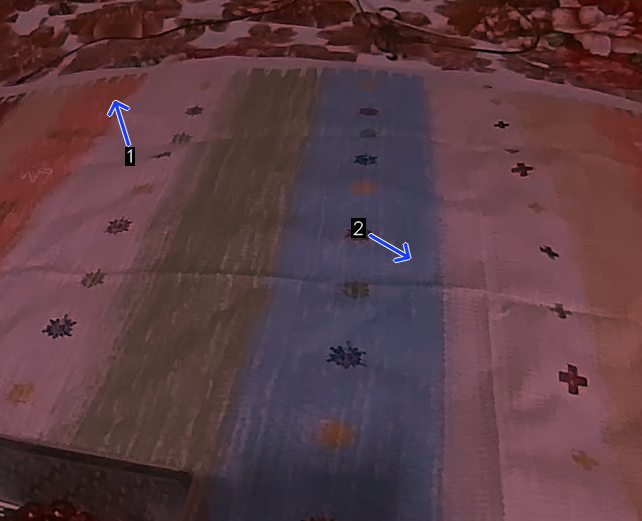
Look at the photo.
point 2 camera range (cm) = 42
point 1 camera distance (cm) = 67
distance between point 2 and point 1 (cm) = 44
